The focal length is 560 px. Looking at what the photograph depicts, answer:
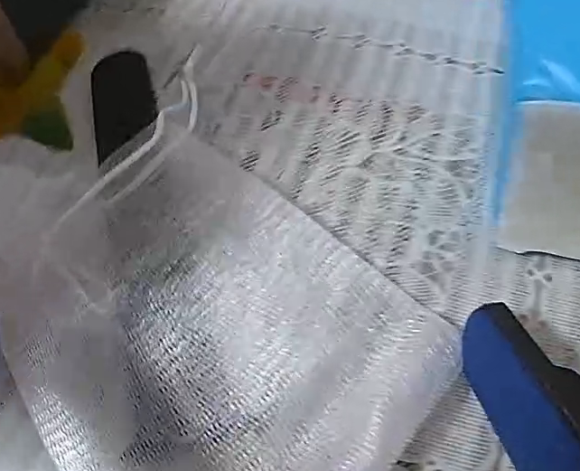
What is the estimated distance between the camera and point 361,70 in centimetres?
16.9

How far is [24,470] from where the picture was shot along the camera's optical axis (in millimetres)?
117

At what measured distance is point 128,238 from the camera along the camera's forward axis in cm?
14.7

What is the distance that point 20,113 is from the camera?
7.02 inches

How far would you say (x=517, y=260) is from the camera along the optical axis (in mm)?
131

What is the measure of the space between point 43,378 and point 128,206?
0.05 m

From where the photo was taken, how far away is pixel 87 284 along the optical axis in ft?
0.46

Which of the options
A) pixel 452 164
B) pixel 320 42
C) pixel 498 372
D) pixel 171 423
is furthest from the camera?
pixel 320 42

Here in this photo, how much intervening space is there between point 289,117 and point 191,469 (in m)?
0.10

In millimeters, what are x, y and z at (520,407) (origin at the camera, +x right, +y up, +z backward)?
(40, -31, -88)

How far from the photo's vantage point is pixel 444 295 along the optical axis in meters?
0.13

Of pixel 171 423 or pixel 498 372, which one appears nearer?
pixel 498 372

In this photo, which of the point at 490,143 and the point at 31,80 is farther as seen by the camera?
the point at 31,80

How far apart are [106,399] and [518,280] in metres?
0.10

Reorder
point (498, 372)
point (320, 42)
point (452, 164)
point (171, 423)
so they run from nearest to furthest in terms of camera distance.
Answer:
point (498, 372) < point (171, 423) < point (452, 164) < point (320, 42)

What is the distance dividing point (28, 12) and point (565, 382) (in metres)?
0.20

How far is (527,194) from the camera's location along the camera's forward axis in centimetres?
10.9

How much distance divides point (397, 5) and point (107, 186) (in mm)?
117

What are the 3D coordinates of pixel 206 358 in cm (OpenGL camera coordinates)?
(-1.9, -2.9, -12.8)

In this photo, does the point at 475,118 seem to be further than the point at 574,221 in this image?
Yes

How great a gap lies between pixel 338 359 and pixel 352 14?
0.393 feet

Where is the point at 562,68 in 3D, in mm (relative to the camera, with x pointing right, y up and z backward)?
(49, 28, -88)

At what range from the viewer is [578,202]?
10.6 centimetres
